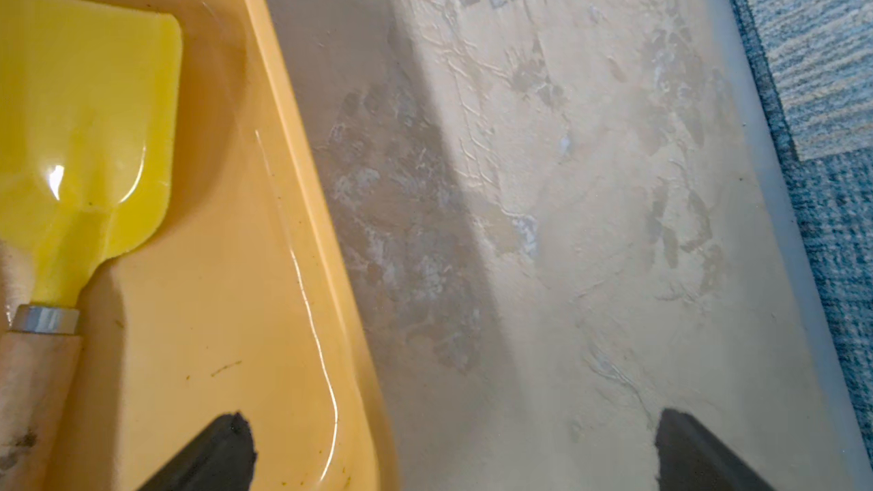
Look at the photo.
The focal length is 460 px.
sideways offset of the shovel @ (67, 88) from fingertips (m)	left: 0.137
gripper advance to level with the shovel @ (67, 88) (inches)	3.8
